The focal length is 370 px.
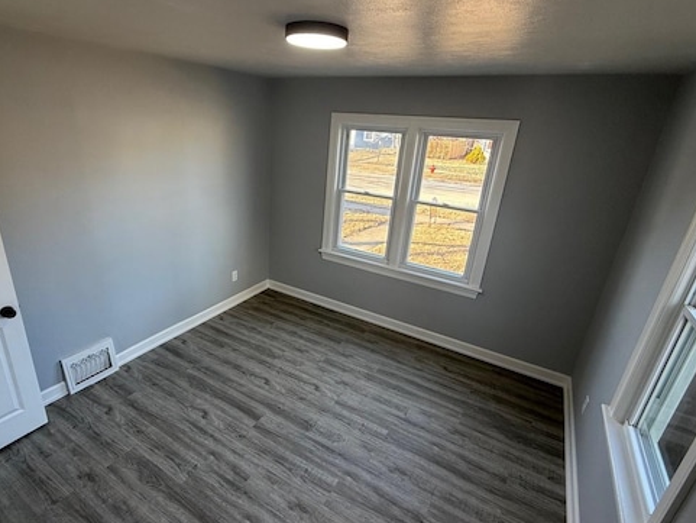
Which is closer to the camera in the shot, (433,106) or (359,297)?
(433,106)

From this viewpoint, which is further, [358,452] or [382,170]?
[382,170]

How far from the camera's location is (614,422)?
1.90m

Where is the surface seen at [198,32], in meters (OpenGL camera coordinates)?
(-0.76, 1.15, -1.81)

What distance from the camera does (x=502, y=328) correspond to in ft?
11.0

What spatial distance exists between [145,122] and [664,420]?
11.3 ft

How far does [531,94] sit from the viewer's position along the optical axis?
9.18ft

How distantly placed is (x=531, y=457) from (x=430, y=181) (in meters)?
2.24

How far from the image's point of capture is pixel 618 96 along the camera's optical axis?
256 centimetres

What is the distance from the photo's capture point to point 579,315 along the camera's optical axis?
304 cm

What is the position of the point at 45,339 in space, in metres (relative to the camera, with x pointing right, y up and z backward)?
(-2.06, -0.53, -2.31)

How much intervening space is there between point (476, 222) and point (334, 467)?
87.9 inches

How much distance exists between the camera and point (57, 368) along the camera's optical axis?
242 cm

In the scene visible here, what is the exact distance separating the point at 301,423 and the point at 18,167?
238 centimetres

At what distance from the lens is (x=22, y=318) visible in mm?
2121

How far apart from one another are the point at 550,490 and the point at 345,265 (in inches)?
97.1

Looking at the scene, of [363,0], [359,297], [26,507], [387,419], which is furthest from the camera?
[359,297]

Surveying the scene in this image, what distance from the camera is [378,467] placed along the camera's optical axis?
2285 millimetres

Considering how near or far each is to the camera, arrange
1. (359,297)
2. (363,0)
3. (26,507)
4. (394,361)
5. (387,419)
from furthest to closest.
(359,297) → (394,361) → (387,419) → (26,507) → (363,0)

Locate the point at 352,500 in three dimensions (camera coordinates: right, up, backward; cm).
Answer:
(1, -135, -205)

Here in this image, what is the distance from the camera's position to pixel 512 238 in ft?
10.2

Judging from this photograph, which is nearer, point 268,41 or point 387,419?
point 268,41

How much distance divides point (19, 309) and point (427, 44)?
274 cm
